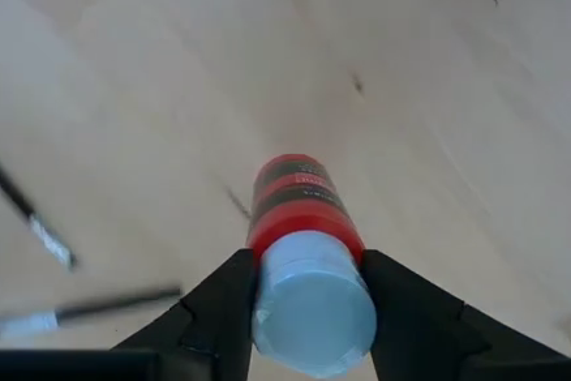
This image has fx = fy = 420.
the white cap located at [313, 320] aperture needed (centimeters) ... 2.4
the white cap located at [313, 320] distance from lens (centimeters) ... 8.7
